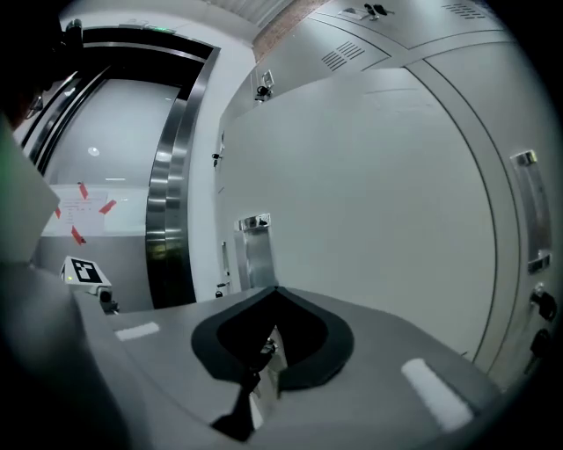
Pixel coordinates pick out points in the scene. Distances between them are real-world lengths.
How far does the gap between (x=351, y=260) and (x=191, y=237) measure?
19.15 inches

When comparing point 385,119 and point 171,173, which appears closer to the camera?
point 385,119

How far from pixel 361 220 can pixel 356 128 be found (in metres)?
0.108

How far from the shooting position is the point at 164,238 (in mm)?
345

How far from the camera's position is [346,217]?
0.140m

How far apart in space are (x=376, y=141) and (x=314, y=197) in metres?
0.099

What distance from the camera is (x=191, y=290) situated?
36.5cm

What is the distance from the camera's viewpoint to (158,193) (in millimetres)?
352

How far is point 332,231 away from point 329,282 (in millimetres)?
64

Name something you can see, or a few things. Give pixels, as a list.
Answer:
- handle [256,251]

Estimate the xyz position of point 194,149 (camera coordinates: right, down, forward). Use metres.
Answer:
(-0.370, -0.315, 0.467)

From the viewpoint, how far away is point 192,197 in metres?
0.442

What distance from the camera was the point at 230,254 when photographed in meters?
0.364

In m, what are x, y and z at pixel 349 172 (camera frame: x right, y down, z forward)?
(0.077, -0.057, 0.136)

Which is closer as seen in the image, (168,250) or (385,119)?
(385,119)

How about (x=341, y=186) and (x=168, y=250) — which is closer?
(x=341, y=186)

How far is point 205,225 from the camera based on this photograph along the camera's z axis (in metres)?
0.459

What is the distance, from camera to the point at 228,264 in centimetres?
38.0
